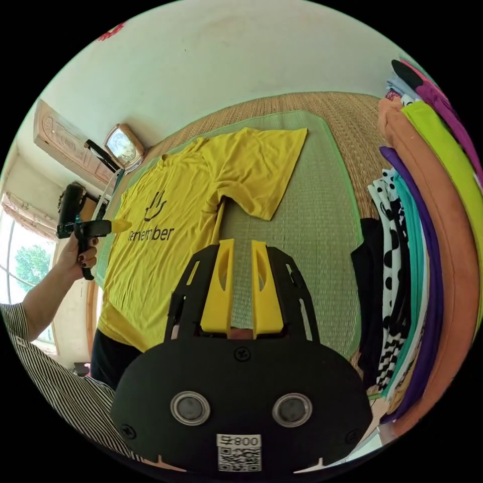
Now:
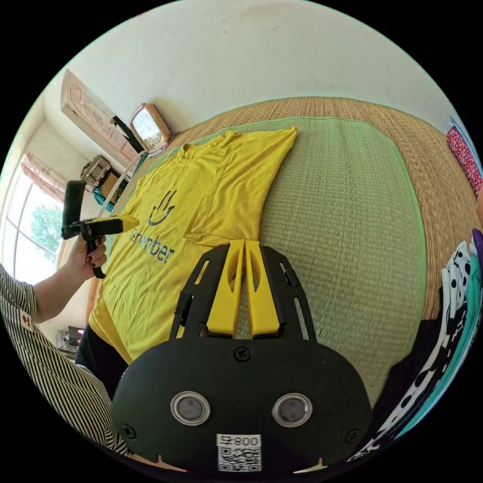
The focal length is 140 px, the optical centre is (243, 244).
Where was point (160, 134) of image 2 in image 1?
[135, 150]
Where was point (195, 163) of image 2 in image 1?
[176, 167]
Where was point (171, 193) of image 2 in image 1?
[160, 193]
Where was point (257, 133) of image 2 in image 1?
[221, 136]
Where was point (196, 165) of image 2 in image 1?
[178, 168]
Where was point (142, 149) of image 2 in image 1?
[117, 167]
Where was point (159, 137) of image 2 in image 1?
[133, 153]
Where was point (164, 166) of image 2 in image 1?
[147, 176]
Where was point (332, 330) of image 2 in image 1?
[293, 235]
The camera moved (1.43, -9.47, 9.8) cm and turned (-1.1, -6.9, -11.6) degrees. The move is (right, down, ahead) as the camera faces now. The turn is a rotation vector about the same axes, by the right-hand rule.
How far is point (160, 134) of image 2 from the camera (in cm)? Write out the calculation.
Match in image 1: (135, 150)
Lens distortion: too large to triangulate
Estimated depth ≈ 68.5 cm
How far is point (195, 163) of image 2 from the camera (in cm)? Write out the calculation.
Match in image 1: (176, 167)
Lens distortion: too large to triangulate
Estimated depth ≈ 39.0 cm
